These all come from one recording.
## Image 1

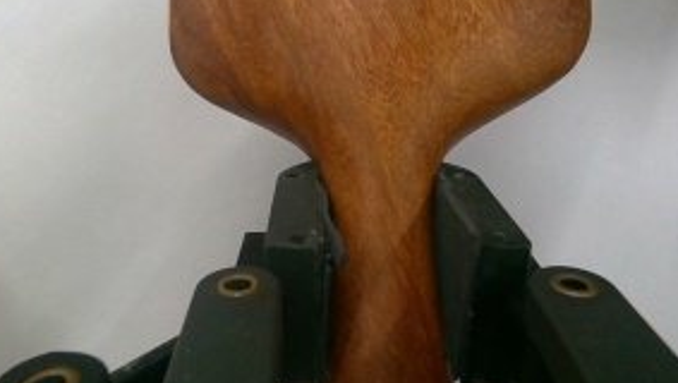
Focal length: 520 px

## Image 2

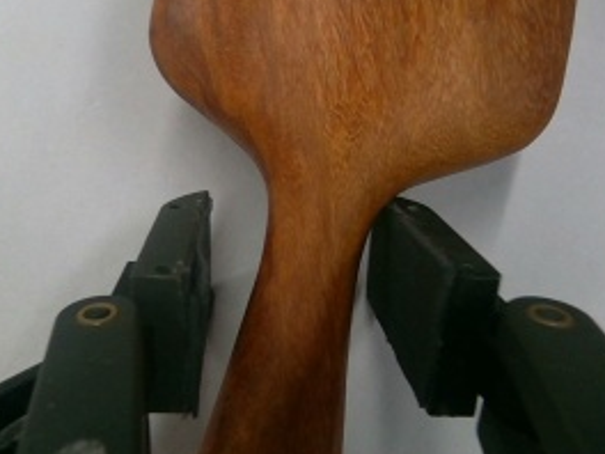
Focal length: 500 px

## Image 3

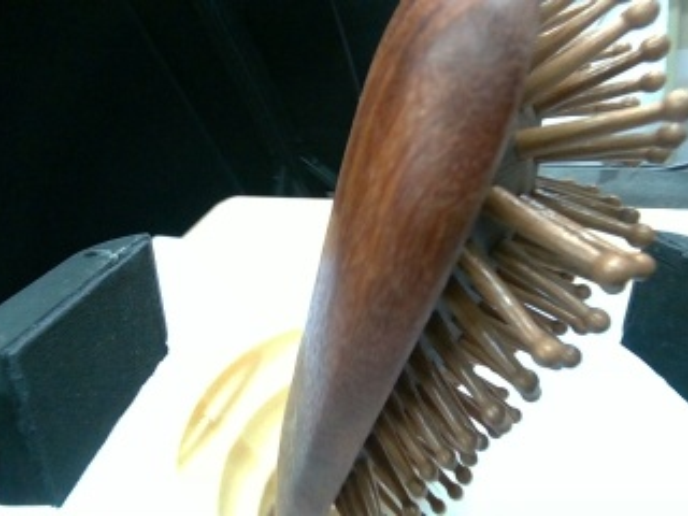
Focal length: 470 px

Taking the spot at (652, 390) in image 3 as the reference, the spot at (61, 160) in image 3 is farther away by 84.0 cm.
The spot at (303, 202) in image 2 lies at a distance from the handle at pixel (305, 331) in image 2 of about 2.1 cm.
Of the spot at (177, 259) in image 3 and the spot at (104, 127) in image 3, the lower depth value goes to the spot at (177, 259) in image 3.
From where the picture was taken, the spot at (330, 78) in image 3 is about 134.9 cm away.
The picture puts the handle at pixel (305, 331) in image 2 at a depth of 7.9 cm.
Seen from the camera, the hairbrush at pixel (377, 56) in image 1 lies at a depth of 8.4 cm.
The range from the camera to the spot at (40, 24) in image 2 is 12.7 cm.
